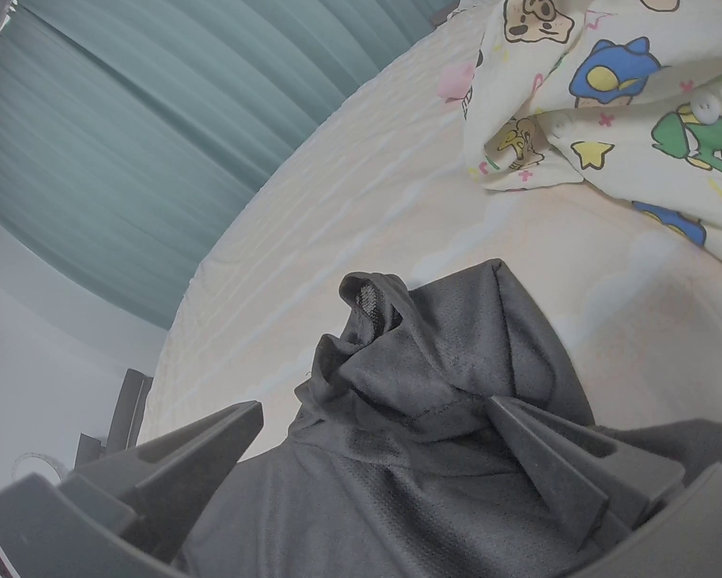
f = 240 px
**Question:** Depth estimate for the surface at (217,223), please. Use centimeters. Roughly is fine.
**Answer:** It's 138 cm away.

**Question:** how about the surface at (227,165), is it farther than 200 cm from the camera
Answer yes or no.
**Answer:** no

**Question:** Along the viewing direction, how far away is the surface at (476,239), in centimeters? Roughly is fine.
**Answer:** It's roughly 13 cm from the lens.

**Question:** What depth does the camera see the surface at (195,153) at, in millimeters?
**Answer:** 1051 mm, roughly.

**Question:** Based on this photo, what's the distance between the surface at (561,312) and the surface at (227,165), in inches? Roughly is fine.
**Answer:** About 59 in.

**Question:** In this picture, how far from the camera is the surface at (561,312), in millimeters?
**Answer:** Around 84 mm.

